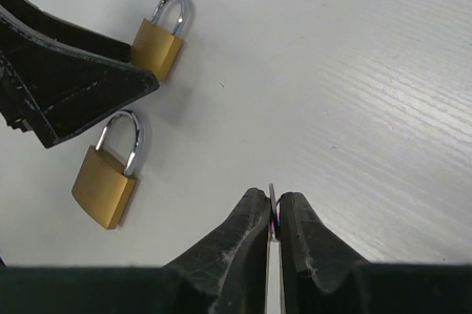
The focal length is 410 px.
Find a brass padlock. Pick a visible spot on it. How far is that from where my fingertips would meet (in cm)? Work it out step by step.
Where the fingertips would meet: at (275, 199), depth: about 14.9 cm
Brass padlock: at (103, 187), depth: about 36.0 cm
Ahead = object depth - fingertip depth = 36.0 - 14.9 = 21.1 cm
Right of the fingertips: about -15.4 cm
Down from the fingertips: about 1.6 cm
Total distance = sqrt(ahead^2 + right^2 + down^2) = sqrt(21.1^2 + (-15.4)^2 + 1.6^2) = 26.2 cm
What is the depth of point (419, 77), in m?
0.239
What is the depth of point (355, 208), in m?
0.250
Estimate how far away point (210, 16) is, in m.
0.330
